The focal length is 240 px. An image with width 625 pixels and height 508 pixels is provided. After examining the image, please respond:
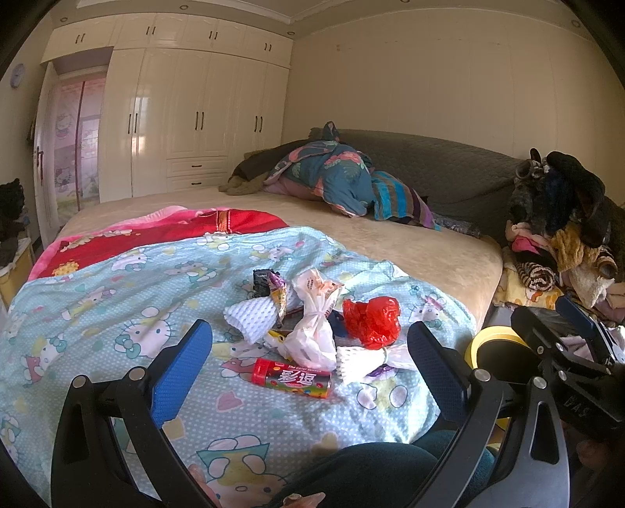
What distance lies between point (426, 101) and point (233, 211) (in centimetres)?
189.3

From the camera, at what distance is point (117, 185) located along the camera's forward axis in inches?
72.53

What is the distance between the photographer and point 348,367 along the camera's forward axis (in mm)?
270

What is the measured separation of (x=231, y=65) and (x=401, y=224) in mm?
2739

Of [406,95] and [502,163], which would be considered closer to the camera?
[502,163]

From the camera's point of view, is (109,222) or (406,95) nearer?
(109,222)

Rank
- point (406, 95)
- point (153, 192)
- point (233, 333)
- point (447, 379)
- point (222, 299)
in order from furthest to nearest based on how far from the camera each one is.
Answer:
point (153, 192), point (406, 95), point (222, 299), point (233, 333), point (447, 379)

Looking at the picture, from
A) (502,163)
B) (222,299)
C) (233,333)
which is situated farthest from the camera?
(502,163)

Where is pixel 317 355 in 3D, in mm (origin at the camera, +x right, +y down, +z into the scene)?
(8, 113, 258)

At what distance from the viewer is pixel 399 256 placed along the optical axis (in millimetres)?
775

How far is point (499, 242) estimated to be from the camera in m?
1.228

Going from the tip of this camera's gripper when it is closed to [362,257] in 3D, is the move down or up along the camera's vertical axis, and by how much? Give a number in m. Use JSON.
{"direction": "up", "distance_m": 0.034}

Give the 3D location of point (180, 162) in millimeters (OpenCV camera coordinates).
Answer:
(-1469, -1068, 2271)

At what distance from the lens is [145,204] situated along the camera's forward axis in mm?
1117

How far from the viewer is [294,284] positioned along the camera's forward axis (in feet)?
1.240

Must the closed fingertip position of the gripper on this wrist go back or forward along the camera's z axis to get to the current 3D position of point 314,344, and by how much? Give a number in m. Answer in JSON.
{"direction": "forward", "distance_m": 0.131}

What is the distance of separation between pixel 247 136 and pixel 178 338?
9.742 ft

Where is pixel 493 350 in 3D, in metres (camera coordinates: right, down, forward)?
(0.373, 0.191, 0.354)

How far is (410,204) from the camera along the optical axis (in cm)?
119.1

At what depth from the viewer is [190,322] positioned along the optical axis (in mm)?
325

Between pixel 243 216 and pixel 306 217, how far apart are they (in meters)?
0.400

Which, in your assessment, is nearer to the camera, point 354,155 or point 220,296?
point 220,296

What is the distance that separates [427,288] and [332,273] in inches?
8.64

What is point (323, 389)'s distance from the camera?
0.246m

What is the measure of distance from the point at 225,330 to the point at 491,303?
3.684 ft

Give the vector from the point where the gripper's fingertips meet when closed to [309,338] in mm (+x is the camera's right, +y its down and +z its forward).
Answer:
(-1, 59, 135)

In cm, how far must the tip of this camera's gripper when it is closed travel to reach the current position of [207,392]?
19.4
